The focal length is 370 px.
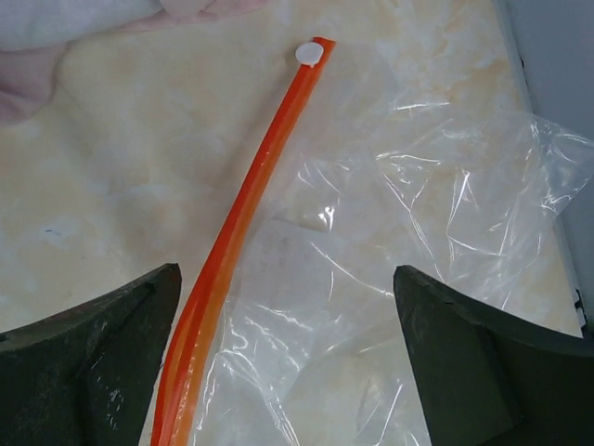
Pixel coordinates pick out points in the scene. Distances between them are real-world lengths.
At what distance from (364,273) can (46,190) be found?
19.1 centimetres

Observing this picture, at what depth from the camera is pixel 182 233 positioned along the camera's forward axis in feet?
0.676

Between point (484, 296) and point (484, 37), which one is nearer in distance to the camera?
point (484, 37)

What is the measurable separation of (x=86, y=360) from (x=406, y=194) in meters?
0.213

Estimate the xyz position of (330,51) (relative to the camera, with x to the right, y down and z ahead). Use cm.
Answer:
(2.0, -10.2, 21.2)

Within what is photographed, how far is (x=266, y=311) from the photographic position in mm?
229

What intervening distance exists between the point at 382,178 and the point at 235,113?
0.103 metres

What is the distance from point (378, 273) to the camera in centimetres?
25.1

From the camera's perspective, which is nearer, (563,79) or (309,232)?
(309,232)

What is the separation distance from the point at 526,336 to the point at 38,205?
0.692 feet

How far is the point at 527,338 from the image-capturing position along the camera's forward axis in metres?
0.076

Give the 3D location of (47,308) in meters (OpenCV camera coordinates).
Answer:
(-0.132, 0.044, 0.191)

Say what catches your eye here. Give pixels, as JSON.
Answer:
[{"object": "clear zip-top bag", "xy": [371, 265]}]

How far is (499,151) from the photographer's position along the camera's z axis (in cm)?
26.7

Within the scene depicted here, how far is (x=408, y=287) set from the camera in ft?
0.429

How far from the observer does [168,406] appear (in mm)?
166

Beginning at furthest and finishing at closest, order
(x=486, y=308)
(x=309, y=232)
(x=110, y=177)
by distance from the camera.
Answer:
(x=309, y=232)
(x=110, y=177)
(x=486, y=308)

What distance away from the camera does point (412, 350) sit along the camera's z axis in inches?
5.03
